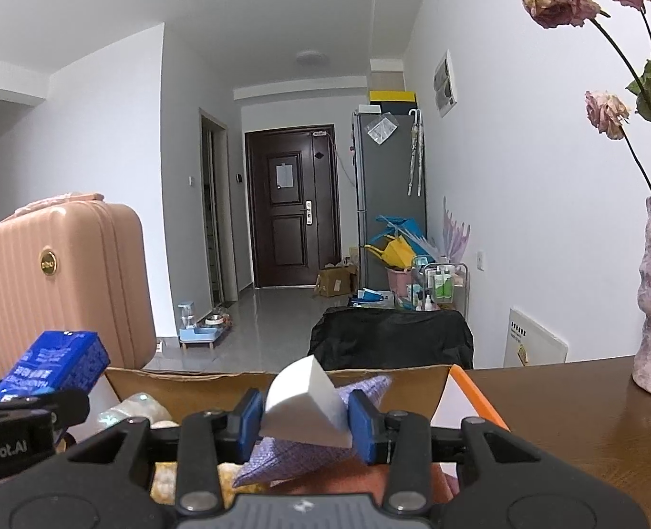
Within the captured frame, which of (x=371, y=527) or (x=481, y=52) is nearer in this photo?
(x=371, y=527)

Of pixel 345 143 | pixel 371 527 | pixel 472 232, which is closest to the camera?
pixel 371 527

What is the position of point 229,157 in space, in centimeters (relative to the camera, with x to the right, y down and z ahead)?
(-107.6, -125.8, 386.4)

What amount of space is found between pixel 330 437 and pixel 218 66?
4.08m

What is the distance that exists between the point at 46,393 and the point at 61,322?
0.23m

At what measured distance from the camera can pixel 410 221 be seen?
236.6 cm

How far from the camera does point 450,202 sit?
6.904ft

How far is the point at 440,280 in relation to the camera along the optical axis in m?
1.69

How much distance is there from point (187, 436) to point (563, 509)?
0.08m

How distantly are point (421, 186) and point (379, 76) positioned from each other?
4.619ft

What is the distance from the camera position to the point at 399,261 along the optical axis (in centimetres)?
243.7

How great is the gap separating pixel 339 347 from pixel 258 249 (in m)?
3.74

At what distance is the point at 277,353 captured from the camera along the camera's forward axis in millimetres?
2556

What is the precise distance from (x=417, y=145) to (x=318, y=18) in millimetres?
1404

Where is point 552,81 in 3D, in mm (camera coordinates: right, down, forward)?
(678, -576, 801)

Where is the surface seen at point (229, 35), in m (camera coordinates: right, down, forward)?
(-0.820, -2.140, 2.675)

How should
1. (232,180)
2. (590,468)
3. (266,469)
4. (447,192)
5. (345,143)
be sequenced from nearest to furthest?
(266,469)
(590,468)
(447,192)
(232,180)
(345,143)

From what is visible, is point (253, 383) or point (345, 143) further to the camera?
point (345, 143)

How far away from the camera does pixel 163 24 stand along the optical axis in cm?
220.2

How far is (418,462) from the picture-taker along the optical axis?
6.6 centimetres

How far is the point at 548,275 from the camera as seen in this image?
0.97 meters

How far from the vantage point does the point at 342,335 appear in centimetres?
109.6

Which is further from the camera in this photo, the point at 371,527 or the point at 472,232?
the point at 472,232
